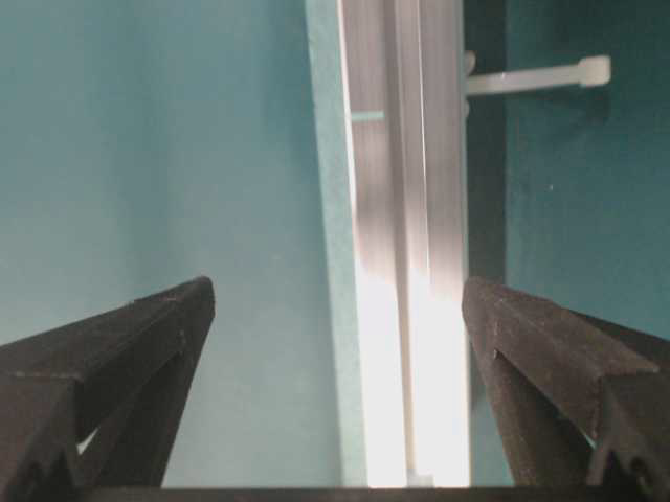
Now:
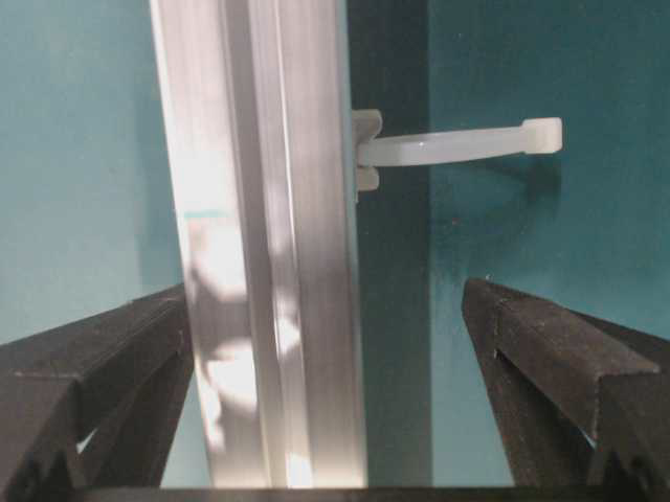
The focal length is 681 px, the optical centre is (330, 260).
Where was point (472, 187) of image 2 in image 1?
[539, 105]
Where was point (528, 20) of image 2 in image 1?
out of view
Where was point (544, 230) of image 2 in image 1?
[595, 138]
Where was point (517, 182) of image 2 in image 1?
[574, 100]
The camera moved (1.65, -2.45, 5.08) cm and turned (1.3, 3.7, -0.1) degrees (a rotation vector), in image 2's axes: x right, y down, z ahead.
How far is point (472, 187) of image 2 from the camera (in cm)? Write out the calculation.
In image 1: (539, 105)
Lens distortion: small
With the camera's turn undone = (539, 105) rotated by (-1.3, -3.7, 0.1) degrees = (491, 124)
Disparity in y = 124 - 187 = -63 px
Pixels from centre = 124 - 260 = -136 px
Depth = (focal length * move down - pixels from centre * move ahead) / disparity = (681 * (-2.45) - (-136) * 5.08) / (-63) = (-1668.45 - (-690.88)) / (-63) = -977.57 / (-63) = 15.5 cm
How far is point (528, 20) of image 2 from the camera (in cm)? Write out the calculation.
In image 1: out of view, so can't triangulate
Depth by eye ≈ 14.0 cm
